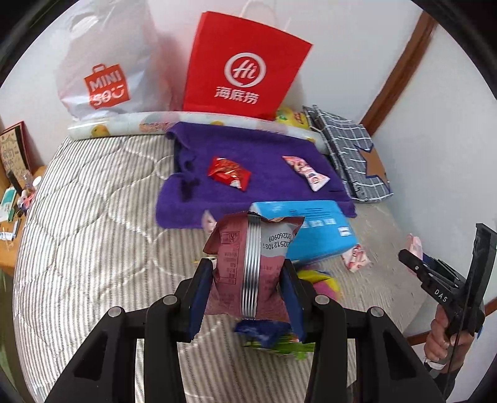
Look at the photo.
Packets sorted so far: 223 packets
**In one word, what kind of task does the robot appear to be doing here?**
Grasping

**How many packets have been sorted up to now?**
So far, 223 packets have been sorted.

**So how long's the red candy packet seen at (229, 172)? Report lengths in cm. Round it.**
7 centimeters

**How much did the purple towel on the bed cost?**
I can't tell its price from the photo.

**If you measured straight from the purple towel seen at (264, 173) to the red candy packet seen at (229, 172) with a ruler, what would you get? Report lengths in cm. Round it.**
9 centimeters

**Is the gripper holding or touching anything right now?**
It appears to be gripping a dusty-pink snack packet with a silvery striped strip down its middle.

